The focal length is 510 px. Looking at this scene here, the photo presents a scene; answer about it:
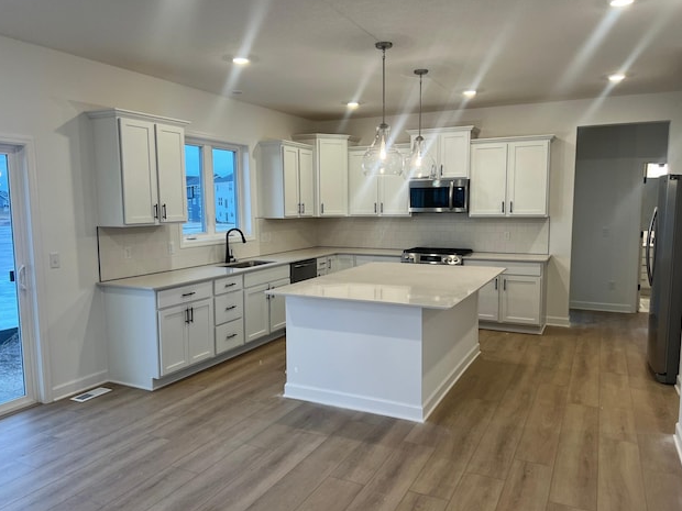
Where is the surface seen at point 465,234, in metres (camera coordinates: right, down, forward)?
(1.62, -0.27, 6.63)

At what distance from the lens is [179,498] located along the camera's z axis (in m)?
2.62

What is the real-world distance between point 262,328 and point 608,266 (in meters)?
4.92

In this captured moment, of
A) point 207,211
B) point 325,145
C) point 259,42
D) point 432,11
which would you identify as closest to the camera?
point 432,11

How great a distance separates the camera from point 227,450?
313cm

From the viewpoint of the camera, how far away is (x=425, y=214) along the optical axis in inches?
270

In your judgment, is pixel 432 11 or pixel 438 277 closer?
pixel 432 11

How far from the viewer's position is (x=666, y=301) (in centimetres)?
421

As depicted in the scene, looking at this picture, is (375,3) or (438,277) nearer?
(375,3)

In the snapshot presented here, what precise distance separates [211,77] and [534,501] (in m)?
4.21

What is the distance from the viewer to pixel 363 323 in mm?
3658

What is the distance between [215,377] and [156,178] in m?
1.80

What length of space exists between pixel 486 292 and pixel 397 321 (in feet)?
8.95

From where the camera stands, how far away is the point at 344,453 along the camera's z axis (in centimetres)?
309

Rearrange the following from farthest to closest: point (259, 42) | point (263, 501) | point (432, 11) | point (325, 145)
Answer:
point (325, 145)
point (259, 42)
point (432, 11)
point (263, 501)

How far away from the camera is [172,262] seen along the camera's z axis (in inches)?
196

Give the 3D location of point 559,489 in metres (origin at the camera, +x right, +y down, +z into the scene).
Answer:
(1.15, 1.23, 2.68)

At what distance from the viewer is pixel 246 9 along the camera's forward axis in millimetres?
3092

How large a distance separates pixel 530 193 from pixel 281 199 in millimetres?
2931

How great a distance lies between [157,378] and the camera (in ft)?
13.5

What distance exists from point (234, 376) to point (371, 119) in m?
4.20

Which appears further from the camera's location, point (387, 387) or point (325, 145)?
point (325, 145)

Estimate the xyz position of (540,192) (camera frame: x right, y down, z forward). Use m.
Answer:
(2.30, -0.72, 5.88)
